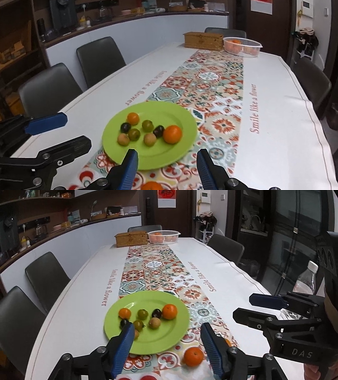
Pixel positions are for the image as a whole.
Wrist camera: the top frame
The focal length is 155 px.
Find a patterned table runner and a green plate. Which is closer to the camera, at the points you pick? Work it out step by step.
Patterned table runner: at (225, 98), depth ≈ 45.3 cm
Green plate: at (165, 156), depth ≈ 28.8 cm
Comparison: 28.8 < 45.3
Answer: green plate
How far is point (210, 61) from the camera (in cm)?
73.8
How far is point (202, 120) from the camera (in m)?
0.386
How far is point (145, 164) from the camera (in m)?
0.274
